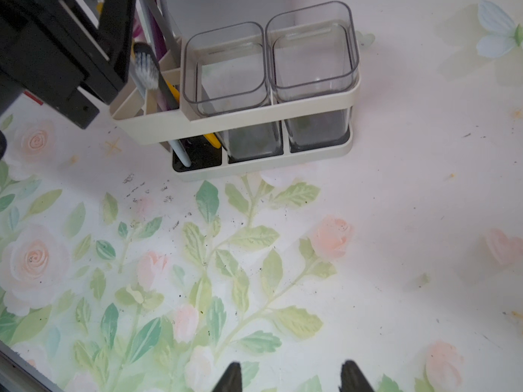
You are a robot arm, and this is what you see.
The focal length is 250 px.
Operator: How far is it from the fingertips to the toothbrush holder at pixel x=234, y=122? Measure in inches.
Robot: Approx. 8.2 inches
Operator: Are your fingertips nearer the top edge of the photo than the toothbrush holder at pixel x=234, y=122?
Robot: No
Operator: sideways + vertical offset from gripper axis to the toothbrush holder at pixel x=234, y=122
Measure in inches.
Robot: 2.2 inches to the left and 2.5 inches up
